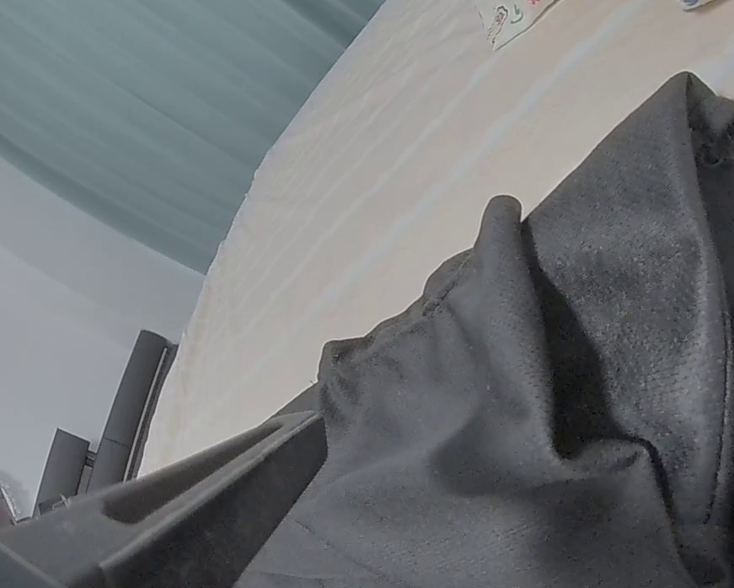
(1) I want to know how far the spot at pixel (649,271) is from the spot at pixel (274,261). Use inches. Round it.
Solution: Around 20 inches, point to point.
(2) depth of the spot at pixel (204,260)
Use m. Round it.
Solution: Looks like 2.54 meters.
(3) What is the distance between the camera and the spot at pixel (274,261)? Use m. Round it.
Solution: About 0.55 meters from the camera.
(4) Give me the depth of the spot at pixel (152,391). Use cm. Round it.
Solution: I'd estimate 219 centimeters.
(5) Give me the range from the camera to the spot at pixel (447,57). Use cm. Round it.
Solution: It's about 33 centimeters away.
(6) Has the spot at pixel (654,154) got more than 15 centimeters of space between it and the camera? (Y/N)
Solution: N
